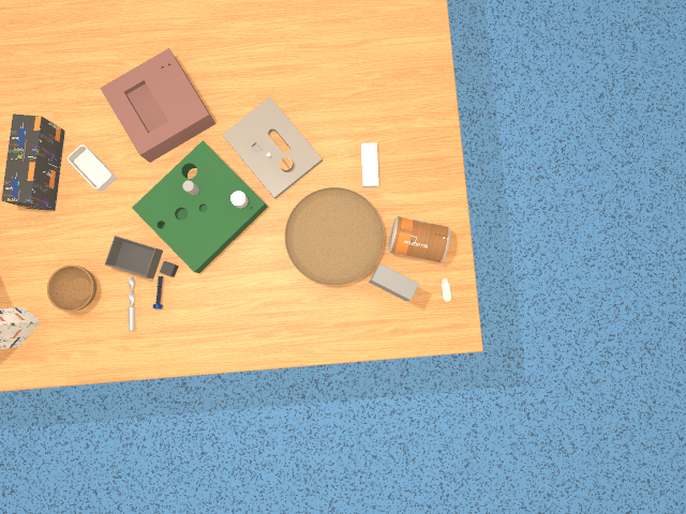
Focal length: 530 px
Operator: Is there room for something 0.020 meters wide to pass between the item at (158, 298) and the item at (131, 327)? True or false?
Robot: True
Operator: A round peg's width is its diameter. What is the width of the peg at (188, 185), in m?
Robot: About 0.021 meters
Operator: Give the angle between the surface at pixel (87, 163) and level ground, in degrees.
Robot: About 0 degrees
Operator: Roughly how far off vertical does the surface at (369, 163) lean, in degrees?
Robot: About 90 degrees
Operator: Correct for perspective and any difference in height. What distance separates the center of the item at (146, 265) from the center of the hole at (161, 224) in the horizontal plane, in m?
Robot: About 0.086 meters
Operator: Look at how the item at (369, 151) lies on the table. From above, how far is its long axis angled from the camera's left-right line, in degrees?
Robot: About 88 degrees
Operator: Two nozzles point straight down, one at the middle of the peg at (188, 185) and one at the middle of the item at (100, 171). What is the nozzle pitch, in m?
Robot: About 0.225 meters
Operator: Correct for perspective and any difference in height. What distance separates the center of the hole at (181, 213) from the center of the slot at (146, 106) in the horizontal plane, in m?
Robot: About 0.226 meters
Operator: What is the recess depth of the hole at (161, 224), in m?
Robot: About 0.032 meters
